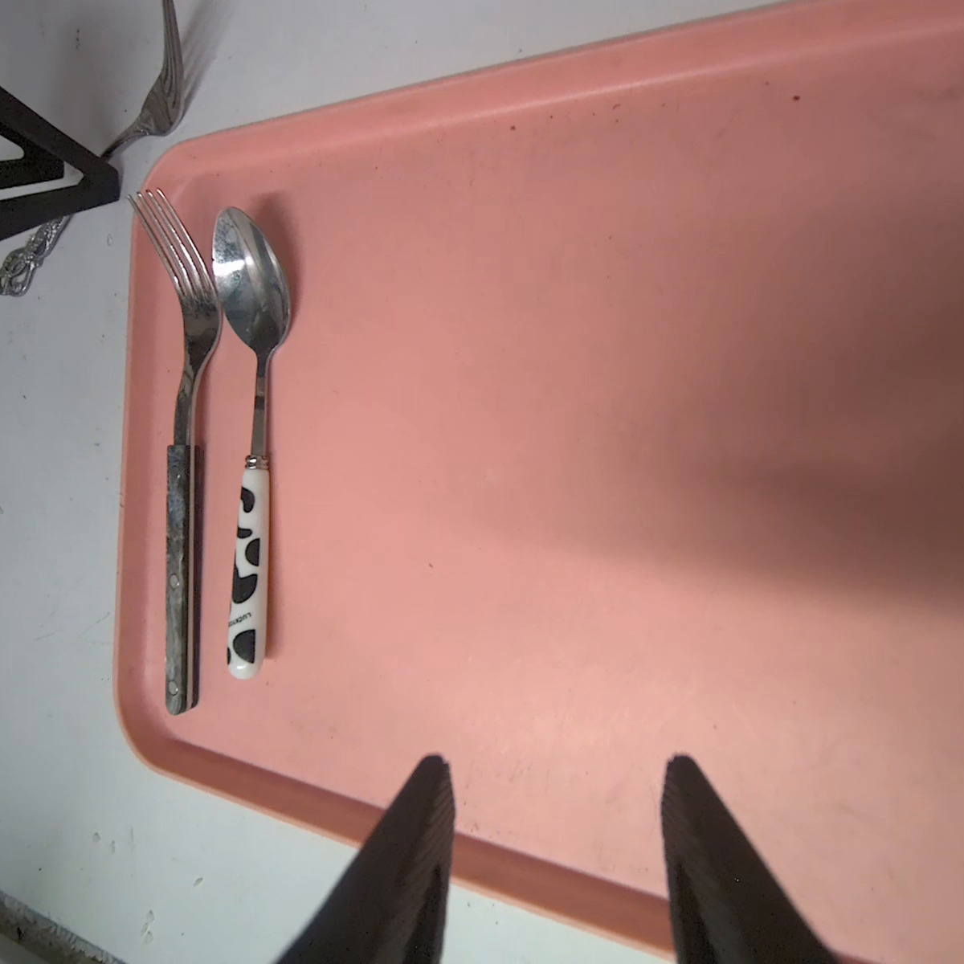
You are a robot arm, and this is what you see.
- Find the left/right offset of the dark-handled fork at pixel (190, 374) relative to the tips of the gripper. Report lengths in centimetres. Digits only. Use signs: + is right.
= -17.1
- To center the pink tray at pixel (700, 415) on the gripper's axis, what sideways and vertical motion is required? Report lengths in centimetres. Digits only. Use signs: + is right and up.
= (4.6, 2.6)
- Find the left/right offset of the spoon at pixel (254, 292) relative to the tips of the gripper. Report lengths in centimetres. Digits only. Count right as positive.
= -12.8
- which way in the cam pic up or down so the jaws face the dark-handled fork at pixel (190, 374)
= up
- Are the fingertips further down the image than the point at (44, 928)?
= no
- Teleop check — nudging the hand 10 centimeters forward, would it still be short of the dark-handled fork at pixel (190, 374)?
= yes
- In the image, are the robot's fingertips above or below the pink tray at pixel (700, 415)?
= below
